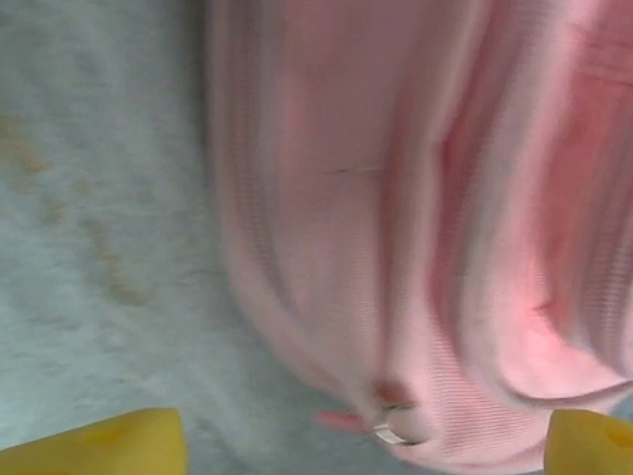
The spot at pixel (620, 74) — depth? Roughly 4.1 inches
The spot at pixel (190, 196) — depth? Roughly 7.4 inches
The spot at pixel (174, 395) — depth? Roughly 8.4 inches
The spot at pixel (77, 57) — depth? Roughly 6.0 inches
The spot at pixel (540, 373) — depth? Roughly 5.8 inches
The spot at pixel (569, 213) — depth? Roughly 4.6 inches
